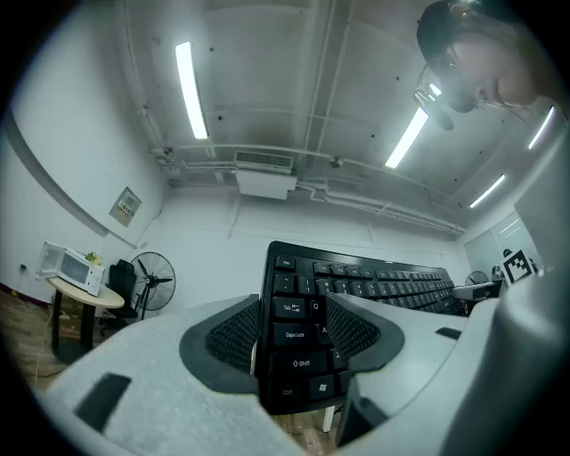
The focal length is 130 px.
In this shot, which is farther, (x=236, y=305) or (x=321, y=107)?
(x=321, y=107)

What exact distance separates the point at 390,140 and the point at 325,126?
1038 mm

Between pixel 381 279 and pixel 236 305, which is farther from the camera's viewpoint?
pixel 381 279

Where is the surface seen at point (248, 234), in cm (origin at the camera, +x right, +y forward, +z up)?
(-66.4, 219.3, -11.4)

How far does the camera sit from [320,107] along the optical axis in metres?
1.390

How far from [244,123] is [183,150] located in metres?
1.316

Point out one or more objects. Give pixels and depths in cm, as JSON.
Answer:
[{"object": "keyboard", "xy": [375, 280], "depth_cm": 11.3}]

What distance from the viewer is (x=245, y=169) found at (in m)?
1.953

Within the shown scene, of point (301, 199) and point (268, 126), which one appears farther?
point (301, 199)

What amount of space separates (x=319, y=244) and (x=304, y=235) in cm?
29.6

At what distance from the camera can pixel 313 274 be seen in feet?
0.352

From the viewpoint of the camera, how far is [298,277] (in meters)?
0.103

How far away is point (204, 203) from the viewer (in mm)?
2338

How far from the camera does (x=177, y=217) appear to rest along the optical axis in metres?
2.159

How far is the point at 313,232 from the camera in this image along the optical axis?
229.8cm

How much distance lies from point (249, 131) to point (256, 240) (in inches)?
68.27

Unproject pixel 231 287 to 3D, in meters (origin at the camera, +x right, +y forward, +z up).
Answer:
(-0.857, 1.852, -0.901)

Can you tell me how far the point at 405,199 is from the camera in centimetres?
228.3
